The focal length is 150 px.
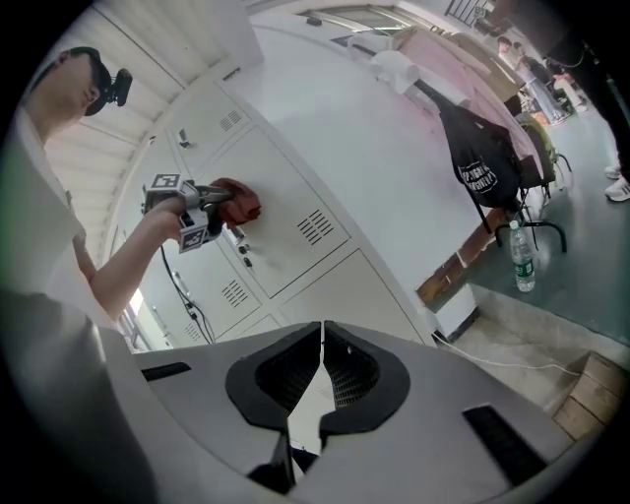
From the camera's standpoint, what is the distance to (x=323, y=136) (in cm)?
71.8

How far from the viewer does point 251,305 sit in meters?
0.37

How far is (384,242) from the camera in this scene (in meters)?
0.74

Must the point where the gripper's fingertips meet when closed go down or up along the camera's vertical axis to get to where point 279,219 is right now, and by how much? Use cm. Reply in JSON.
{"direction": "up", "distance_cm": 12.9}

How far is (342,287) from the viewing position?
342 mm

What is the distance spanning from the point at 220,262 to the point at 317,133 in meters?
0.83

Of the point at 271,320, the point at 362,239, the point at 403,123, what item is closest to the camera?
the point at 362,239

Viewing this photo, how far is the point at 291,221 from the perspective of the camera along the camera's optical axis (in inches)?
13.43

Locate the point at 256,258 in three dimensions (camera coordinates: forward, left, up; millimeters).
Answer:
(355, 155, -19)

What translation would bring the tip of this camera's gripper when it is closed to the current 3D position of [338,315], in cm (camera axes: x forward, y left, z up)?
(24.1, -5.6, -10.7)

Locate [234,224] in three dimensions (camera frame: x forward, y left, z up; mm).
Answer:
(318, 195, 60)

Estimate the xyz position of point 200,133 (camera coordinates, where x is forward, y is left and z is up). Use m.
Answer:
(0.346, 0.402, 0.400)

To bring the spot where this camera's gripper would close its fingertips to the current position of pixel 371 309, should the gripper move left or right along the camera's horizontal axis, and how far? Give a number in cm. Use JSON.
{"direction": "right", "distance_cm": 13.8}

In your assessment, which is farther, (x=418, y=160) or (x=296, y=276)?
(x=418, y=160)

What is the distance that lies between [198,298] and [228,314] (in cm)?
12.3

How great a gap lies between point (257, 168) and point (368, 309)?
45.2 centimetres

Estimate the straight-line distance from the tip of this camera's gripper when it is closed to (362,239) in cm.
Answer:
26.0

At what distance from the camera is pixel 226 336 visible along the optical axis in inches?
15.05

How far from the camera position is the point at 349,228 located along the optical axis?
0.33m

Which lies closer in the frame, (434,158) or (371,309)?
(371,309)

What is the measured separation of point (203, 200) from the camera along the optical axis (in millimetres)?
250

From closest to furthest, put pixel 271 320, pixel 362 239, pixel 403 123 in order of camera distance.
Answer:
pixel 362 239 → pixel 271 320 → pixel 403 123

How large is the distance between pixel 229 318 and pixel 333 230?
38.3cm

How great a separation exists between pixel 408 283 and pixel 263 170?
0.84 m

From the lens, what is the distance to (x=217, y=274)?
36.9cm

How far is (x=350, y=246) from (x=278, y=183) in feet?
0.76
